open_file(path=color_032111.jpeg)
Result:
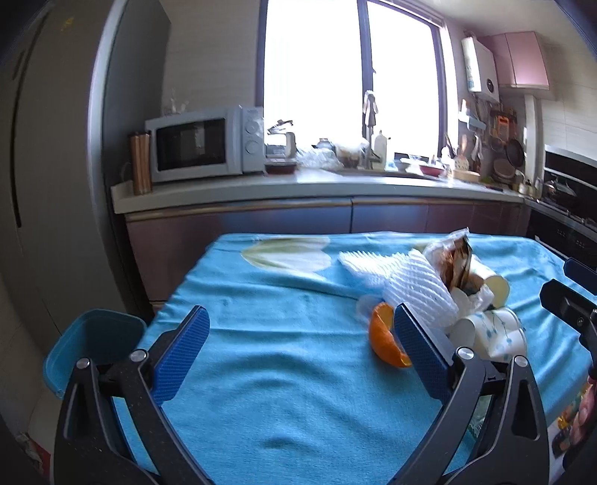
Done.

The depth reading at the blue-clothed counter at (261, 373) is 18.2 cm.
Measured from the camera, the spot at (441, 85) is 126.3 cm away.
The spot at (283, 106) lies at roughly 114.2 cm from the camera.
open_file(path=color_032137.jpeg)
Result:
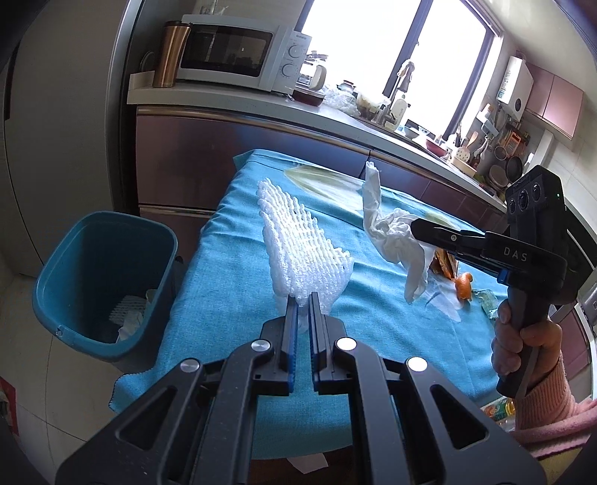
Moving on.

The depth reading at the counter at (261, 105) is 51.5 cm.
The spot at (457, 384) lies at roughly 17.1 cm from the camera.
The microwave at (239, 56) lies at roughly 53.6 cm from the camera.
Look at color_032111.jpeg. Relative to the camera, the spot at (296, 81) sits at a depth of 109.7 cm.
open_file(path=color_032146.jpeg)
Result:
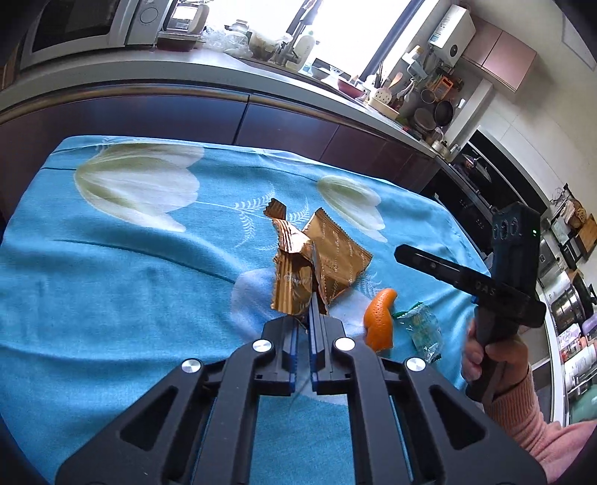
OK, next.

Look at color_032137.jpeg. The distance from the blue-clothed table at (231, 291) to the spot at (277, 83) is 73.7 cm.
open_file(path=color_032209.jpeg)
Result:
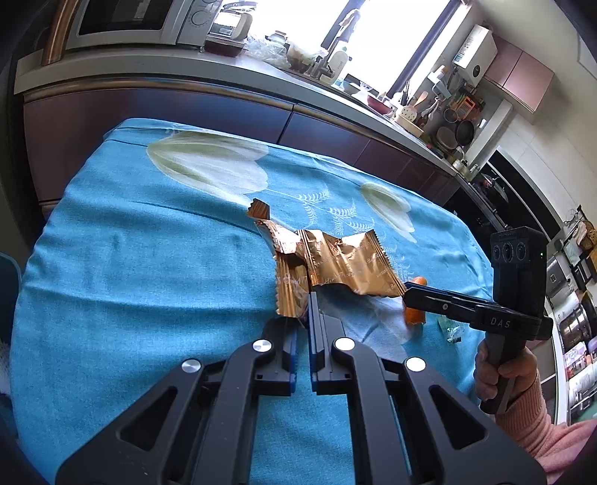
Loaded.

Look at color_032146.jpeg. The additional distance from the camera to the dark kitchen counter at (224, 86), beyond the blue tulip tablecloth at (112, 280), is 28.1 cm.
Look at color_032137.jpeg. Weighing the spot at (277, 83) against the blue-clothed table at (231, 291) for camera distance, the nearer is the blue-clothed table at (231, 291).
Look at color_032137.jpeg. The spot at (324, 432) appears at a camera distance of 12.0 cm.
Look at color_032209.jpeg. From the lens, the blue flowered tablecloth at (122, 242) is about 13.7 cm away.
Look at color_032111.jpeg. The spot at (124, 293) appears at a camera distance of 56.8 cm.
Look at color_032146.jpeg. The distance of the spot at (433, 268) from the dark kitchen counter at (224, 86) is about 52.0 cm.
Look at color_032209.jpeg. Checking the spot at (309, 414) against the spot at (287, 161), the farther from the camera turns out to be the spot at (287, 161).
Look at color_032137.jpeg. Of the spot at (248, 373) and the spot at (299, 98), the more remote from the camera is the spot at (299, 98).
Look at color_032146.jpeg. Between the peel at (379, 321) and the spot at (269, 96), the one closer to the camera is the peel at (379, 321).
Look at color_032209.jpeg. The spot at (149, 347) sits 10.5 cm from the camera.
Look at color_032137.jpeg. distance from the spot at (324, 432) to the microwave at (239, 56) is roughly 86.0 cm
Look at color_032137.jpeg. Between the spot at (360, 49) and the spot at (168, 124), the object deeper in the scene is the spot at (360, 49).
